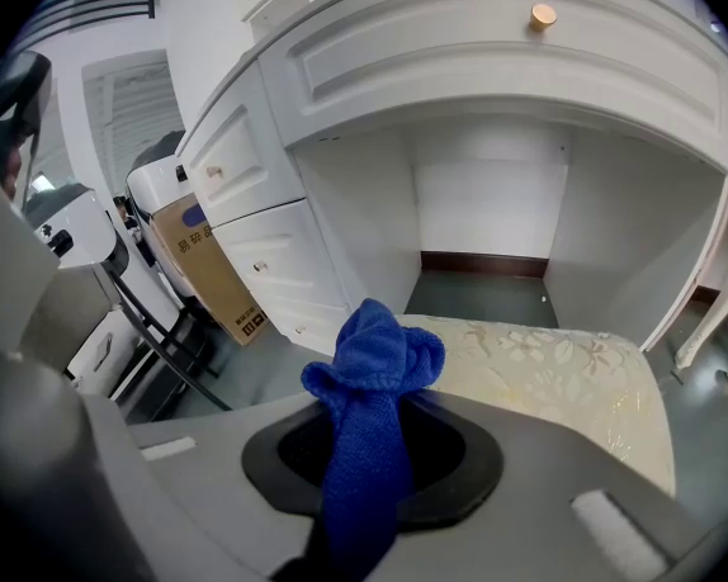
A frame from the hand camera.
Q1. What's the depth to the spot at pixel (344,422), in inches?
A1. Close to 2.9 inches.

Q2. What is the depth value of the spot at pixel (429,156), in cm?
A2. Close to 59.8 centimetres.

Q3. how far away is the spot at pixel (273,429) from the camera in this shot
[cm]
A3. That's 5.9 centimetres.

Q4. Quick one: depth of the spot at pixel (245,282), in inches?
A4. The spot at pixel (245,282) sits about 21.4 inches away.

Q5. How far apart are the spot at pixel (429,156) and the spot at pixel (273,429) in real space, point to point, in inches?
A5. approx 32.2 inches

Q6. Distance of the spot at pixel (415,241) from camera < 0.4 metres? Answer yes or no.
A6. no

